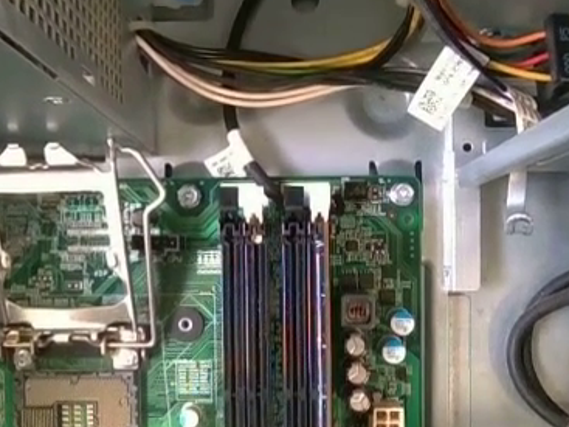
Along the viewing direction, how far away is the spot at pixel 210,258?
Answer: 20.9 centimetres
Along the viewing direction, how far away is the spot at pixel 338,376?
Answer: 19.8 centimetres
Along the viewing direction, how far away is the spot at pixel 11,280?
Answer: 20.8 centimetres
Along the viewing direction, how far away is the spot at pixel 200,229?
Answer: 21.0 centimetres
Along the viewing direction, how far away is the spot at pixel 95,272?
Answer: 20.9 centimetres
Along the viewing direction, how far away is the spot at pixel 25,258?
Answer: 20.9 centimetres
